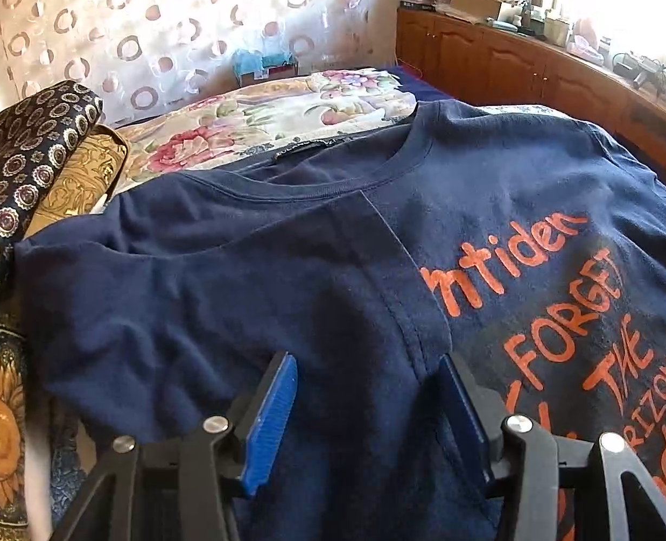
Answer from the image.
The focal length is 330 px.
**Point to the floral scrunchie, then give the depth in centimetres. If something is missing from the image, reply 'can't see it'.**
can't see it

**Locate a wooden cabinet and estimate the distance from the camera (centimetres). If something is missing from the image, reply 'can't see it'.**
(523, 62), 104.3 centimeters

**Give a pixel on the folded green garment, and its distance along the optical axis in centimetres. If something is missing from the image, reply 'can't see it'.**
can't see it

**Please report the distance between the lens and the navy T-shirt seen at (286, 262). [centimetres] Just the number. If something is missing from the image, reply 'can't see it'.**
15.9

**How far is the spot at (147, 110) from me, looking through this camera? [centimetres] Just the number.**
149.4

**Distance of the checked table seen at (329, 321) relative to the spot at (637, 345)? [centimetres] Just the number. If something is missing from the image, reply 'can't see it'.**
can't see it

